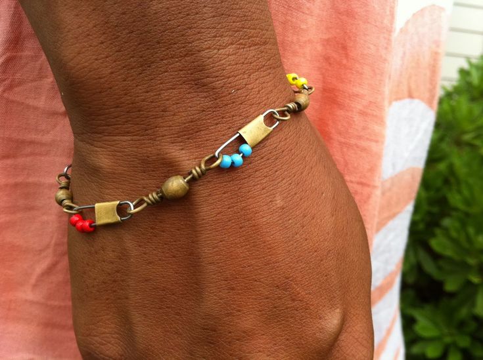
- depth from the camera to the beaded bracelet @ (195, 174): 7.1 in
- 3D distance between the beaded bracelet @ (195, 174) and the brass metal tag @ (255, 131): 0.7 in
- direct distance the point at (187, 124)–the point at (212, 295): 1.7 in
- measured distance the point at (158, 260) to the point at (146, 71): 1.9 in
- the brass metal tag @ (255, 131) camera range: 7.2 in
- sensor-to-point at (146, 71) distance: 7.0 in
